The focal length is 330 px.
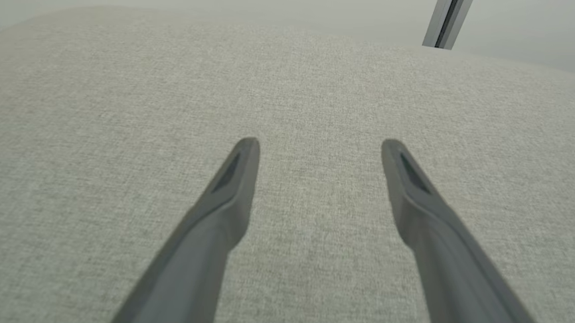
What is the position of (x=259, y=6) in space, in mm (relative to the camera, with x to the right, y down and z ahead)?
(-57, -317, 650)

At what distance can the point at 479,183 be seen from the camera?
7.74 inches

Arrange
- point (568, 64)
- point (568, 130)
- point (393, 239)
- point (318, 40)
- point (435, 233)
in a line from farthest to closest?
point (568, 64)
point (318, 40)
point (568, 130)
point (393, 239)
point (435, 233)

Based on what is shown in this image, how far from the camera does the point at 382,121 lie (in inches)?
9.36

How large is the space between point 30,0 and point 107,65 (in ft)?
2.177

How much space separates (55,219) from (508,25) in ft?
2.540

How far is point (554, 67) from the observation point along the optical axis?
2.078ft

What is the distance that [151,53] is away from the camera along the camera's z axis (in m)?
0.303

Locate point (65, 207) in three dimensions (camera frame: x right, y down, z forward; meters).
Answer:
(-0.111, 0.023, 0.180)

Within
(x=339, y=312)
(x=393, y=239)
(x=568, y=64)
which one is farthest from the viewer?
(x=568, y=64)

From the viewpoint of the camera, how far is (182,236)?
76 mm

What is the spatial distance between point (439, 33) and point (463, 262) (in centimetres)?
70.1

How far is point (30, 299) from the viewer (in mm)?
150

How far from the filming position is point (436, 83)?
0.287 m

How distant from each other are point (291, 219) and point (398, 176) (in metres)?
0.097

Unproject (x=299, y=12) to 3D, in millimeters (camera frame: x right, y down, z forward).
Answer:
(22, -306, 644)

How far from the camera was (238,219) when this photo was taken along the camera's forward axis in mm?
86

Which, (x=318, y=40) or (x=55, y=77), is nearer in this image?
(x=55, y=77)

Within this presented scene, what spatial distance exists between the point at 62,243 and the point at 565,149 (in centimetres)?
32.6

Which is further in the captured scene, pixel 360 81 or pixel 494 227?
pixel 360 81

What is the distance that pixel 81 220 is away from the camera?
0.175 meters

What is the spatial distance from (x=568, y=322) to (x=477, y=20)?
0.646 metres

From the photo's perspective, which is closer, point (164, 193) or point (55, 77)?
point (164, 193)
